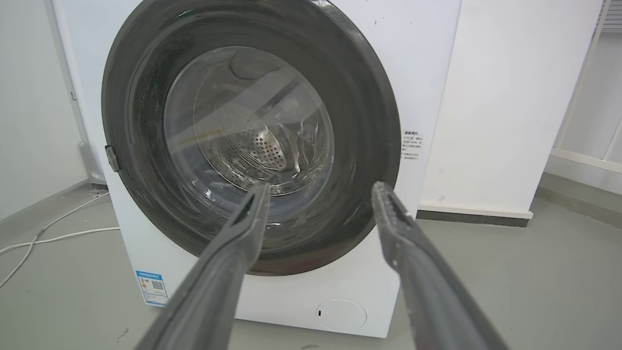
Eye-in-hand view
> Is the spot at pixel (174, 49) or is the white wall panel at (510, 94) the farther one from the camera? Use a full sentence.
Between the spot at pixel (174, 49) and the white wall panel at (510, 94), the greater distance from the camera belongs to the white wall panel at (510, 94).
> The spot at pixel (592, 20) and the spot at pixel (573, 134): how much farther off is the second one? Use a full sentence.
Taking the spot at pixel (592, 20) as the reference, the spot at pixel (573, 134) is farther away by 34.7 centimeters.
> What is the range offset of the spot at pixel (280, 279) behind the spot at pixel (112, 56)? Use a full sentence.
The depth of the spot at pixel (280, 279) exceeds that of the spot at pixel (112, 56) by 17.1 centimeters.
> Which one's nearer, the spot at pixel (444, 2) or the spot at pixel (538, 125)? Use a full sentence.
Of the spot at pixel (444, 2) and the spot at pixel (538, 125), nearest the camera position is the spot at pixel (444, 2).
